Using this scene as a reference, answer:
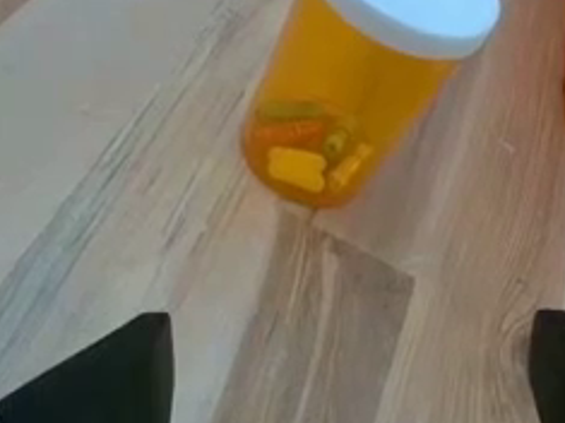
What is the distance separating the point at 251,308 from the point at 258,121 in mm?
51

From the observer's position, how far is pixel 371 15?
0.527 ft

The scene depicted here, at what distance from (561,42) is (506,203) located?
0.344 ft

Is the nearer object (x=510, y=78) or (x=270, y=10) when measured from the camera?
(x=270, y=10)

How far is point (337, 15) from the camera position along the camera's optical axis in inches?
6.53

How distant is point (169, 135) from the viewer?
21.1 centimetres

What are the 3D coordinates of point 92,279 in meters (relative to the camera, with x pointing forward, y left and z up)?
(0.177, 0.043, -0.016)

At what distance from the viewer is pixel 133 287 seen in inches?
7.07

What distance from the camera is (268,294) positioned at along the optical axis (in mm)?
191

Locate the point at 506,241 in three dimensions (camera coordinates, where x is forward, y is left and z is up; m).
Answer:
(0.231, -0.067, -0.009)

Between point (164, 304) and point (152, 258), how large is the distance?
12 mm

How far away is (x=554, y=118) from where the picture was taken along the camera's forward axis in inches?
10.91

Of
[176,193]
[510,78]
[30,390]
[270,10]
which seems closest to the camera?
[30,390]

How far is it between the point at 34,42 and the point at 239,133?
6.1 cm

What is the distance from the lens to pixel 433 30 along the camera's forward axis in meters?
0.16

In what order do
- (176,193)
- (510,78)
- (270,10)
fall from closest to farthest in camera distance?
(176,193), (270,10), (510,78)

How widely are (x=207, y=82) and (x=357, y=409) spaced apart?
10.4 centimetres

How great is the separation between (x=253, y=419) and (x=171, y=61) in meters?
0.11

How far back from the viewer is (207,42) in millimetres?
238

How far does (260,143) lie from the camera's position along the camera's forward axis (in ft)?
0.68

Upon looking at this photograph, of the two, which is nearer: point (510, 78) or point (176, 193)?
point (176, 193)

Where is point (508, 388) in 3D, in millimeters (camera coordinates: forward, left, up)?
(199, -58, -45)
